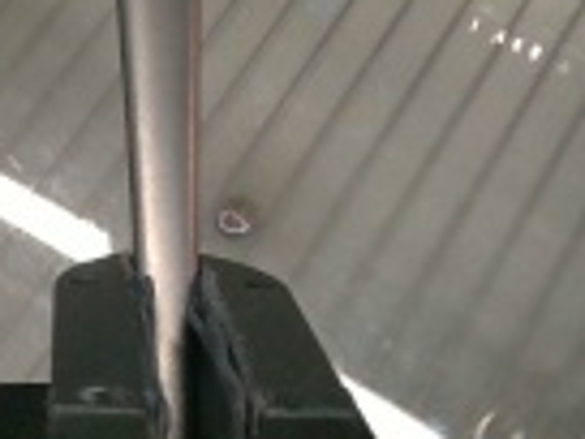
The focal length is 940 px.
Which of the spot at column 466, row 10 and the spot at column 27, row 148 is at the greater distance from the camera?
Between the spot at column 466, row 10 and the spot at column 27, row 148, the greater distance from the camera belongs to the spot at column 466, row 10.
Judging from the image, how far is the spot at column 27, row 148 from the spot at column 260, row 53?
The direct distance between the spot at column 27, row 148 and the spot at column 260, row 53 works out to 5.3 centimeters.
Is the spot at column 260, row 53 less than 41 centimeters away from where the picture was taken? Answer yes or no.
Yes.
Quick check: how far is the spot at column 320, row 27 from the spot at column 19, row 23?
The 3D distance between the spot at column 320, row 27 and the spot at column 19, row 23 comes to 6.3 centimeters.
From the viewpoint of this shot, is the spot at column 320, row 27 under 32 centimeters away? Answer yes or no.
Yes.
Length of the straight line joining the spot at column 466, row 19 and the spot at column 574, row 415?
A string stretched from the spot at column 466, row 19 to the spot at column 574, row 415 would measure 8.4 centimeters.
